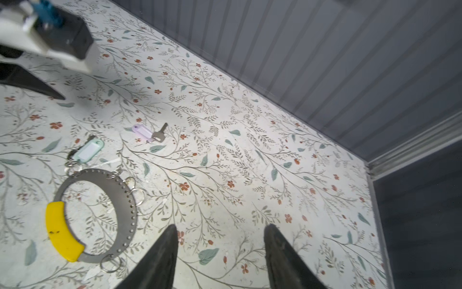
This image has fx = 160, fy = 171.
How far apart are the jaw tips and the mint tag at (87, 149) in cm? No need to be exact. Leave out the unit.
Answer: 29
Fingertips to the lilac tag at (144, 132), what's the distance in cm? No need to be exact. Leave out the unit.
Answer: 28
